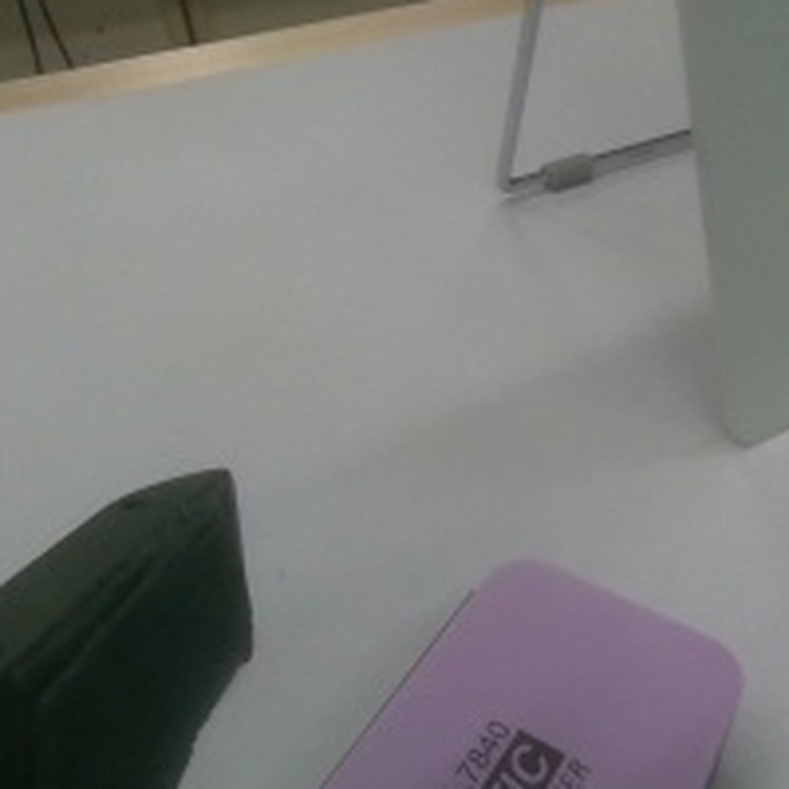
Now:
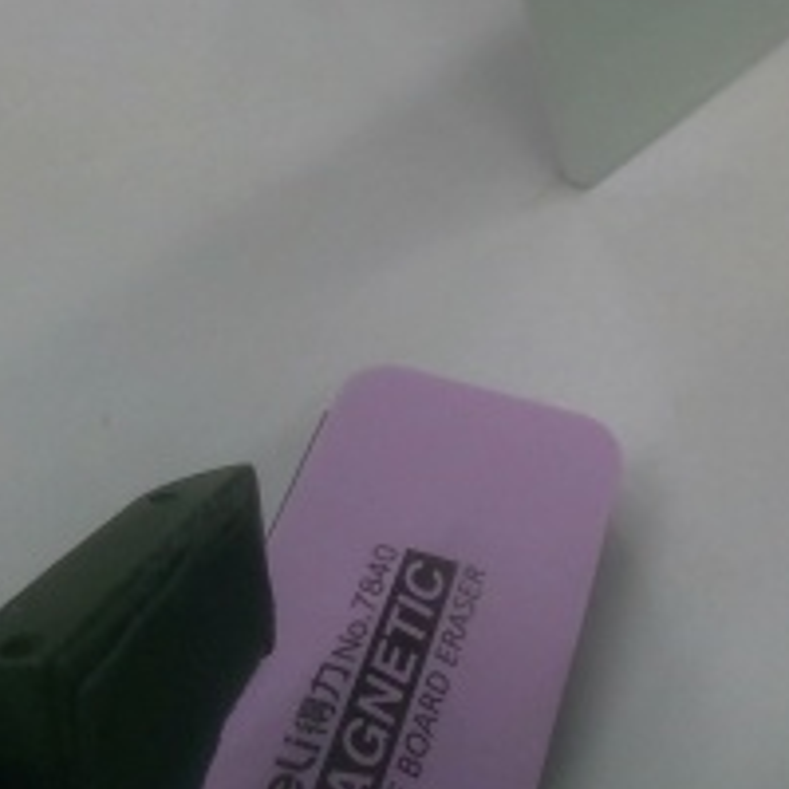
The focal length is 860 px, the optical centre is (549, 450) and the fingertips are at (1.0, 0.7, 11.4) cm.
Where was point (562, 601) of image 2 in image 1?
out of view
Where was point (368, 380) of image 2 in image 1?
[513, 572]
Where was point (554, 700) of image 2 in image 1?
out of view
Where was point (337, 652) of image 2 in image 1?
out of view
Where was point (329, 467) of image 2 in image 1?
[461, 643]
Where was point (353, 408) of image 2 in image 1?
[495, 593]
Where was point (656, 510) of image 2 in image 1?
[776, 760]
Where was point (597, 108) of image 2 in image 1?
[767, 378]
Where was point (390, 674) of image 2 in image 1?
out of view
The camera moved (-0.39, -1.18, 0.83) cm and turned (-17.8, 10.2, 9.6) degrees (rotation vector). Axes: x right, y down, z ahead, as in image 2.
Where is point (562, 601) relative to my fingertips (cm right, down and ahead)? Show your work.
Match in image 1: out of view, so can't triangulate
Depth by eye ≈ 13.2 cm
Right of the camera = (x - centre x) · depth / focal length = (562 - 549) · 13.2 / 860 = 0.2 cm
Down from the camera = (y - centre y) · depth / focal length = (601 - 450) · 13.2 / 860 = 2.3 cm
Offset = (right, down, depth) - fingertips = (0.2, 2.3, 13.2) - (1.0, 0.7, 11.4) = (-0.8, 1.6, 1.8) cm
Between the fingers? no
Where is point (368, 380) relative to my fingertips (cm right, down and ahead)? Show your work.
Match in image 1: (513, 572)
Lens distortion: small
With the camera's turn undone = (513, 572) rotated by (17.8, -10.2, -9.6) degrees = (355, 321)
Shift in y = 321 - 380 = -59 px
Pixels from centre = 321 - 450 = -129 px
Depth = (focal length · move down - pixels from centre · move ahead) / shift = (860 · (-1.18) - (-129) · 0.83) / (-59) = (-1014.8 - (-107.07)) / (-59) = -907.73 / (-59) = 15.4 cm
Right of the camera = (x - centre x) · depth / focal length = (368 - 549) · 15.4 / 860 = -3.2 cm
Down from the camera = (y - centre y) · depth / focal length = (380 - 450) · 15.4 / 860 = -1.3 cm
Offset = (right, down, depth) - fingertips = (-3.2, -1.3, 15.4) - (1.0, 0.7, 11.4) = (-4.2, -2.0, 4.0) cm
Between the fingers? no
